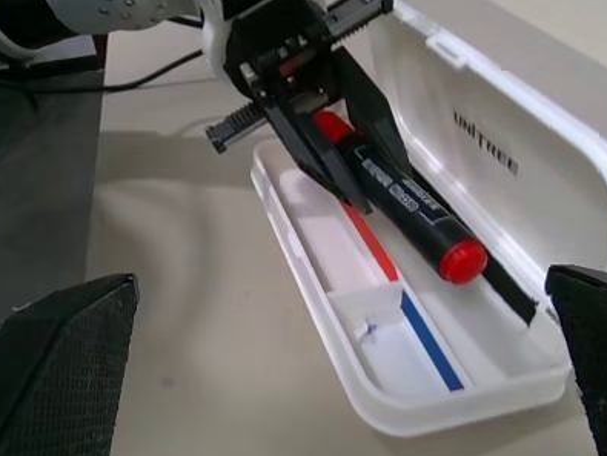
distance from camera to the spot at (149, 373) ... 27.1 centimeters
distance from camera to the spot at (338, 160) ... 27.6 centimeters
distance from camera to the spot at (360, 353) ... 26.3 centimeters
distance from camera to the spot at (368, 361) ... 25.8 centimeters
